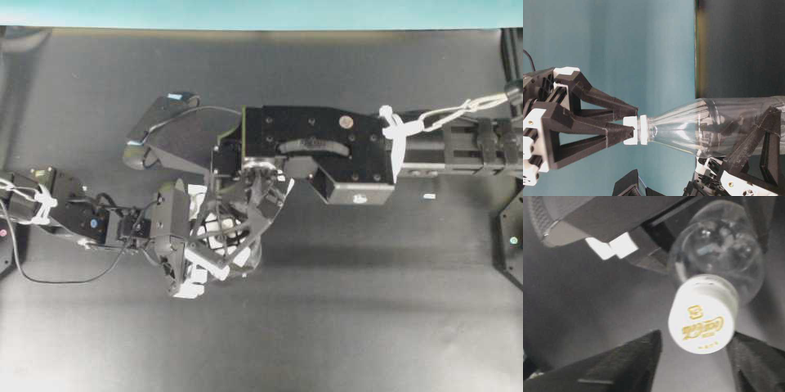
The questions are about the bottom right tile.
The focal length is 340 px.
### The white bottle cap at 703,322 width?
about 3.0 centimetres

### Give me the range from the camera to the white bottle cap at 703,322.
about 15.4 centimetres

